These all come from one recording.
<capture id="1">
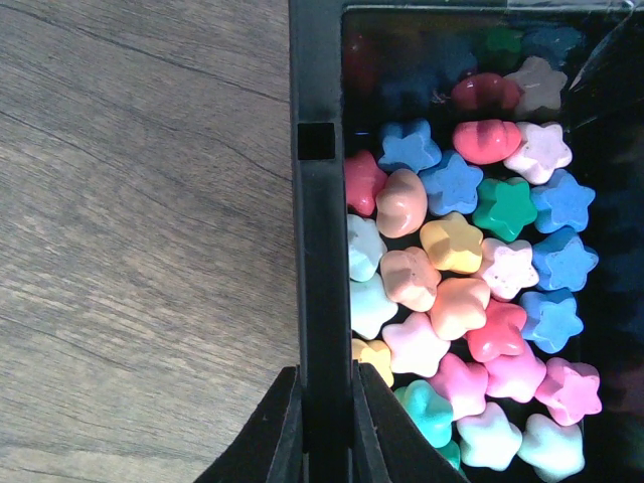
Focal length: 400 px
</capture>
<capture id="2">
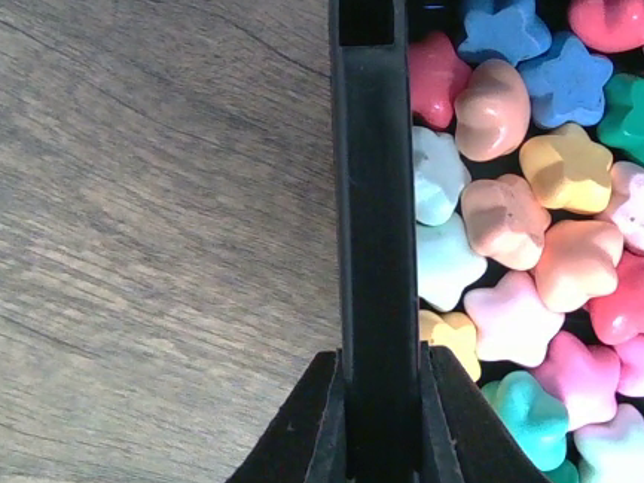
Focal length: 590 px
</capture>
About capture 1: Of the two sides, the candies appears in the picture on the right.
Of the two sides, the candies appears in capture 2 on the right.
